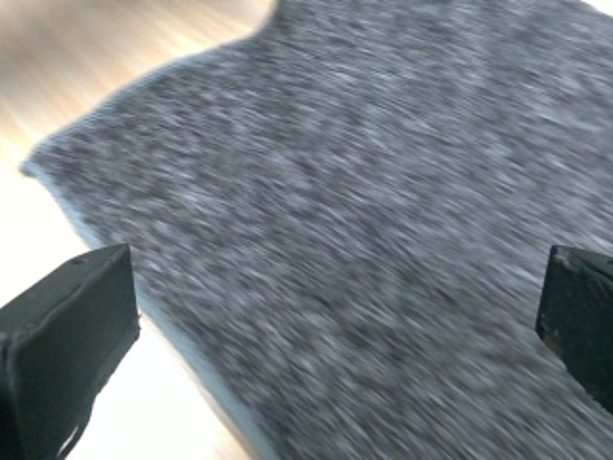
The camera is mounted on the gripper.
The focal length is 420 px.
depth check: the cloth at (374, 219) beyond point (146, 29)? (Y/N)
N
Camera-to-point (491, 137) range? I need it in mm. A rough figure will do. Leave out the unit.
184
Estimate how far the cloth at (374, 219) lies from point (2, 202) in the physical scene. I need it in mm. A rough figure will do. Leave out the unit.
159
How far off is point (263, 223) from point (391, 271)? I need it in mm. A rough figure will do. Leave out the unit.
54
